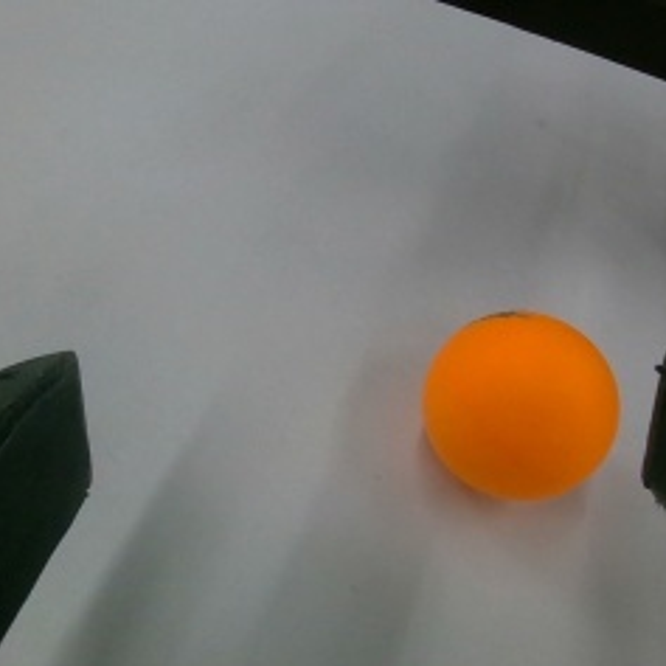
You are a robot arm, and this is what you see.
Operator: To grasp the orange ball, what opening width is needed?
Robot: 0.04 m
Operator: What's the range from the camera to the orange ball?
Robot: 0.12 m
